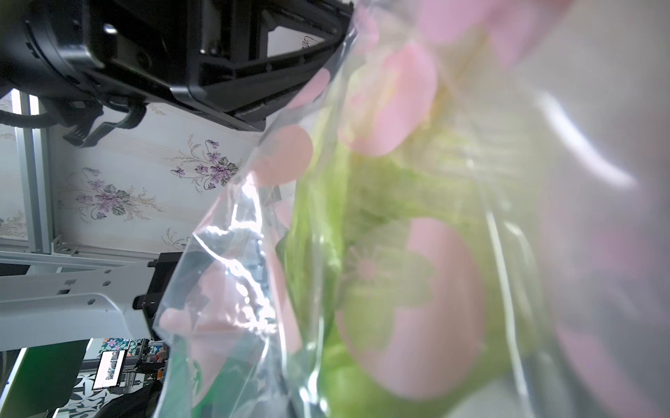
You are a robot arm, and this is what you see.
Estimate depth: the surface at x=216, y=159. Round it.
approximately 20 inches
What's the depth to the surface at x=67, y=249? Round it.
approximately 19 inches
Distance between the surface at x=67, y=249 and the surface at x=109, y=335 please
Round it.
approximately 17 inches
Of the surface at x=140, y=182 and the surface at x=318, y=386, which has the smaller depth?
the surface at x=318, y=386
